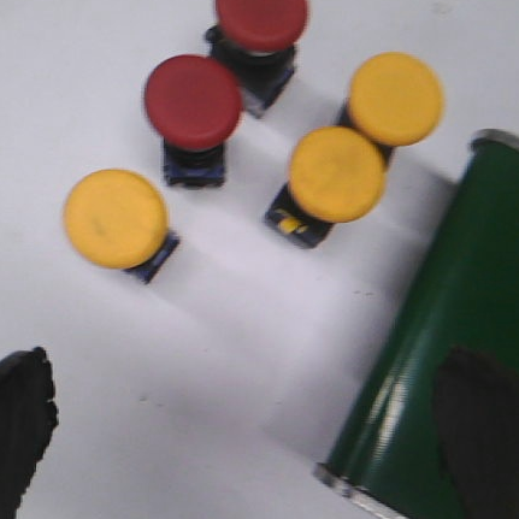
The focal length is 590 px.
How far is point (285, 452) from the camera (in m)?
0.282
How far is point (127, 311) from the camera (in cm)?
28.5
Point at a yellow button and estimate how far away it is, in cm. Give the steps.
Location: (116, 214)
Edges: (64, 219), (167, 219)
Apparent span = 167 − 64 = 103 px
Actual span ≈ 3.8 cm
Distance from the camera = focal length × actual span / apparent span = 590 × 3.8 / 103 = 21.8 cm
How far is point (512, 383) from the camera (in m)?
0.090
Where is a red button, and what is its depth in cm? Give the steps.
Location: (260, 21)
Edges: (219, 21), (306, 21)
Apparent span = 306 − 219 = 87 px
Actual span ≈ 3.4 cm
Distance from the camera = focal length × actual span / apparent span = 590 × 3.4 / 87 = 23.1 cm
